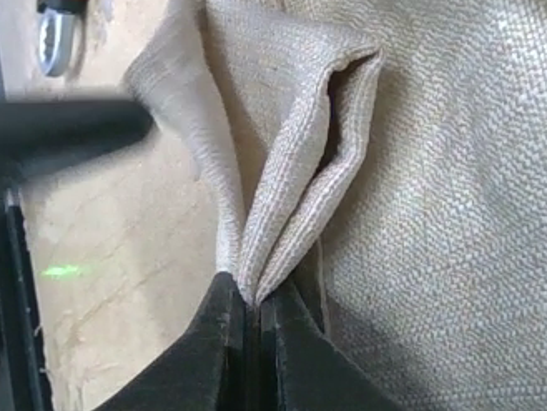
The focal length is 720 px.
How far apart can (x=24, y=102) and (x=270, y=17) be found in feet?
0.16

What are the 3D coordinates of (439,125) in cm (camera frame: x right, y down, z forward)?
(2.7, -1.3, 11.8)

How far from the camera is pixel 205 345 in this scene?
3.99 inches

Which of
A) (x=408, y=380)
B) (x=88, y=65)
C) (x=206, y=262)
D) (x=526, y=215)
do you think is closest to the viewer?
(x=526, y=215)

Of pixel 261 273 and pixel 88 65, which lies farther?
pixel 88 65

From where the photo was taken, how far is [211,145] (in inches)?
5.43

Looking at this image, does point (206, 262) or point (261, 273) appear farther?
point (206, 262)

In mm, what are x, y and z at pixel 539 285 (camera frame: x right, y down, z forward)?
(37, 11, 101)

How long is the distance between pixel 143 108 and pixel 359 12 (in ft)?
0.14

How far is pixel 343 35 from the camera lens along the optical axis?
0.418 feet

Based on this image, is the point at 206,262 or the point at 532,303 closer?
the point at 532,303

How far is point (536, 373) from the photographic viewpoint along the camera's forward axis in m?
0.10

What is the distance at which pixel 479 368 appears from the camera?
11.0 centimetres

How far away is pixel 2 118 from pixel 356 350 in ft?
0.25

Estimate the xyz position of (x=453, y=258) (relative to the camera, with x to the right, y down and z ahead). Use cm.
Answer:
(2.8, 0.8, 11.5)

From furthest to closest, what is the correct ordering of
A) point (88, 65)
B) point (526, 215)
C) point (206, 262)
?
point (88, 65) > point (206, 262) > point (526, 215)

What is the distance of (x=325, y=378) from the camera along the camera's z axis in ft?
0.29

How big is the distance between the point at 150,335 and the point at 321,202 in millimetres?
127

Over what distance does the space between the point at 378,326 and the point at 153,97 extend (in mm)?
61

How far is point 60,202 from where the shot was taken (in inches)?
12.96

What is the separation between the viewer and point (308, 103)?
4.93 inches

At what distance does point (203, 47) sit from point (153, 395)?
0.271 ft

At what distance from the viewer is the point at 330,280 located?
13.8 cm
